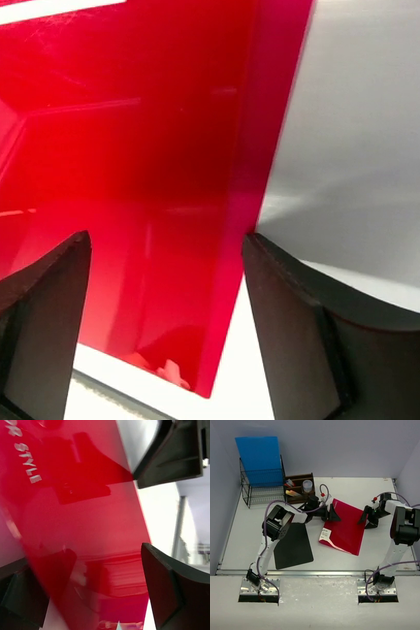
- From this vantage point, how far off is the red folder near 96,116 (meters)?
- ~0.144 metres.
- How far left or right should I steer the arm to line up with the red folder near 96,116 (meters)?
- 0.025 metres to the left.
